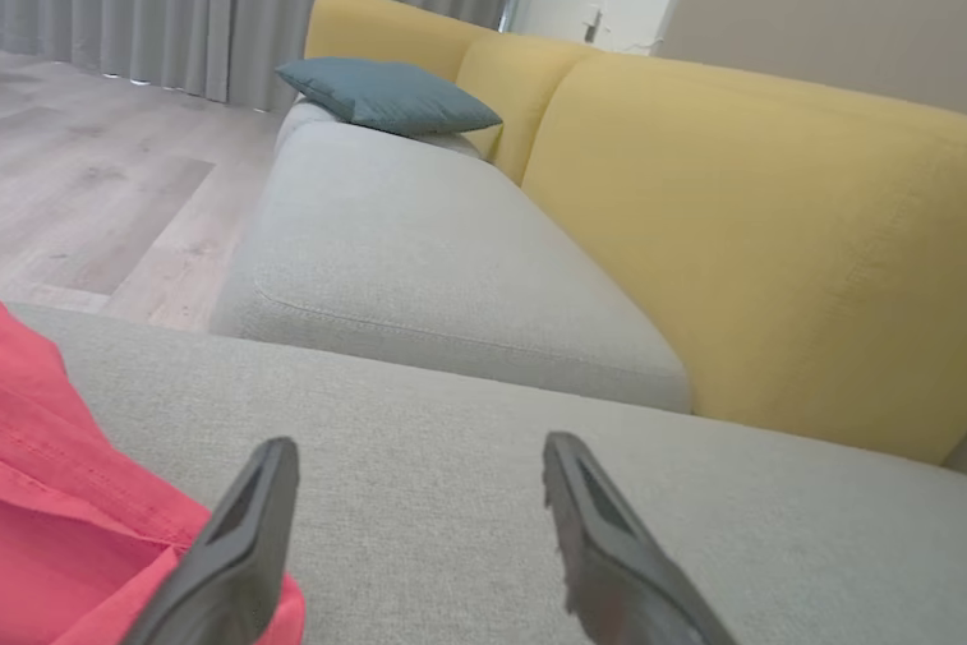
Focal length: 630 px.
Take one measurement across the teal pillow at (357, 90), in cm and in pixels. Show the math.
Real size ≈ 61.2 cm
Edge pixels: (281, 78), (495, 114)
Size in pixels = sqrt((495 - 281)^2 + (114 - 78)^2) = 217 px
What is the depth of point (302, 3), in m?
3.176
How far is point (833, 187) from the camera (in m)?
0.648
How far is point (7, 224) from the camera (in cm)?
137.9
